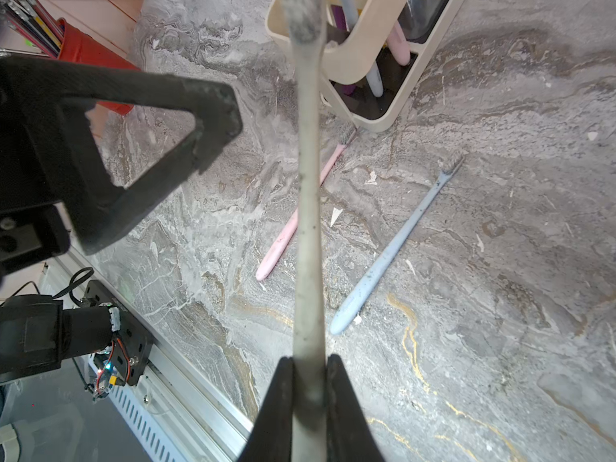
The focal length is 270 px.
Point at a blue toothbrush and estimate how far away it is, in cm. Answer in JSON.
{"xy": [393, 248], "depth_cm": 23.8}
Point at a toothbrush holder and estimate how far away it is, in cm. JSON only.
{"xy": [371, 122], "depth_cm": 25.1}
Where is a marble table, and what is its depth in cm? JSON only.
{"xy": [524, 273], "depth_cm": 19.7}
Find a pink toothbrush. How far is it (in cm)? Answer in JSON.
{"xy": [288, 231], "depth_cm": 29.3}
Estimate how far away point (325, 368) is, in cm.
8.2
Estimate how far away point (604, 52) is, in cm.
19.2
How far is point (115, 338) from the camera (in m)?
0.40
